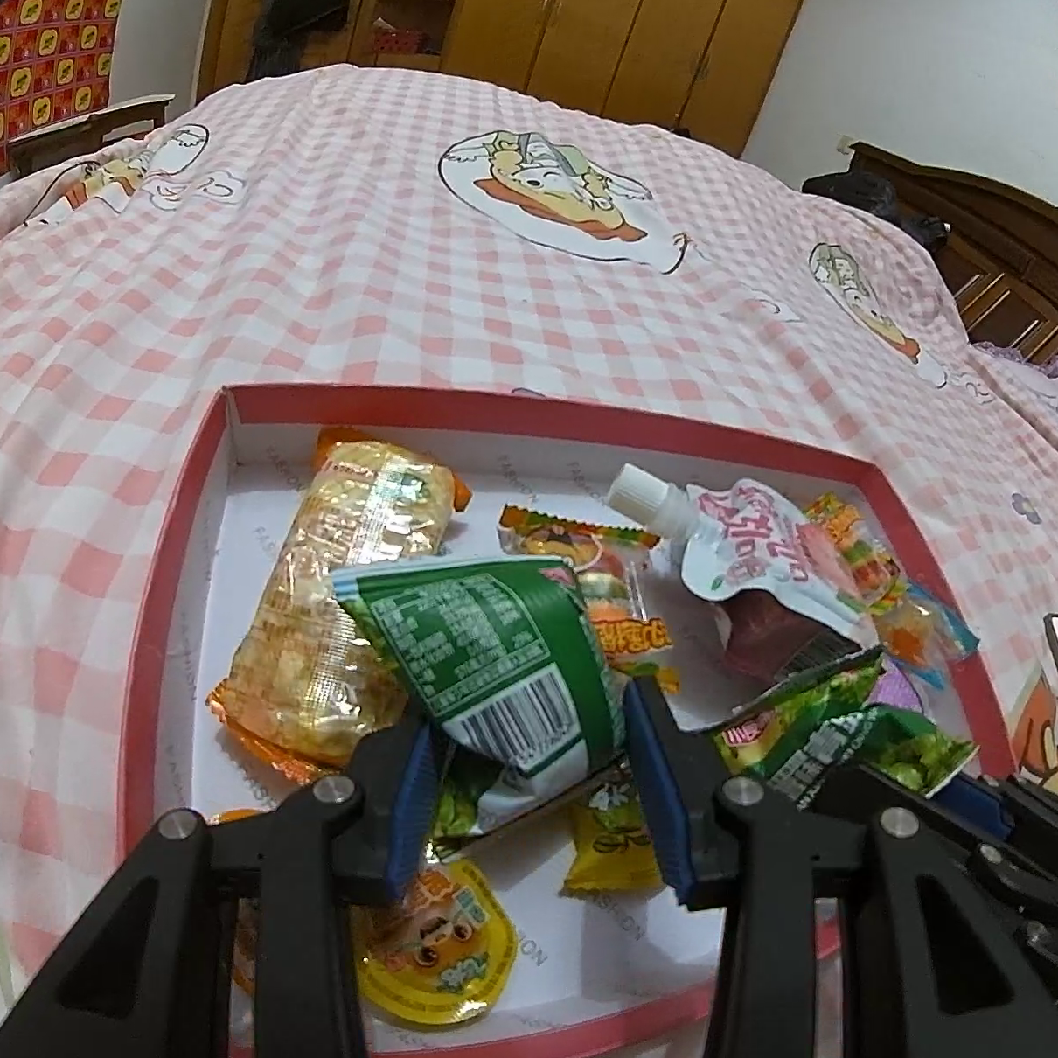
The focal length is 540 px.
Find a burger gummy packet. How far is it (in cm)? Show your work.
Pixel: (493, 641)
Endpoints: (418, 699), (591, 627)
Apparent size = √((591 − 418)² + (699 − 627)²) = 187 px
Real size ≈ 3.6 cm
Depth = focal length × real size ÷ apparent size = 540 × 3.6 ÷ 187 = 10.4 cm
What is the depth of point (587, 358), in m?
0.28
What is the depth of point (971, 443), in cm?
47.2
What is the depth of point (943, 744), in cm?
10.6
